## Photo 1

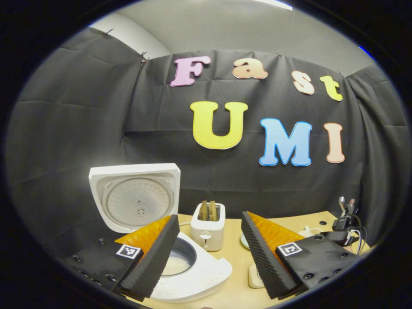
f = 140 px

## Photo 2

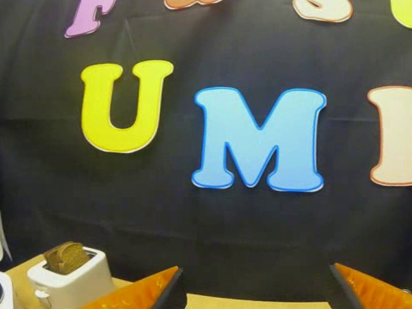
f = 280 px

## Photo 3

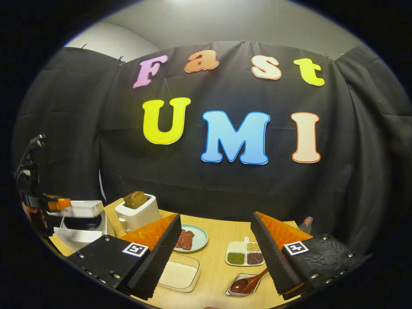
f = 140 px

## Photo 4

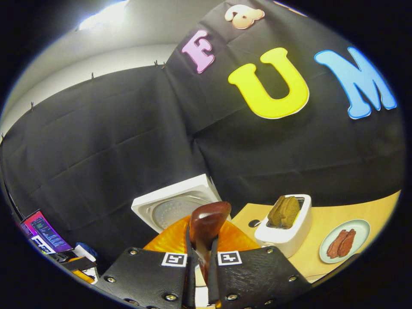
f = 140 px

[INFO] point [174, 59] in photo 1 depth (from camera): 882 mm
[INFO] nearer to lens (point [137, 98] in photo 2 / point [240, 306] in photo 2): Point [240, 306] in photo 2
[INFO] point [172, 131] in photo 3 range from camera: 845 mm
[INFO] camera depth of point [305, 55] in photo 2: 770 mm
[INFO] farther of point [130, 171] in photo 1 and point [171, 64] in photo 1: Point [171, 64] in photo 1
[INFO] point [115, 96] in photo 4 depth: 702 mm
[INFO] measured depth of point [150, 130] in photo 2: 875 mm
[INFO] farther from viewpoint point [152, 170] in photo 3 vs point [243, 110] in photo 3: Point [152, 170] in photo 3
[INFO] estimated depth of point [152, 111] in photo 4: 765 mm
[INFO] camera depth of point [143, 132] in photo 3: 892 mm
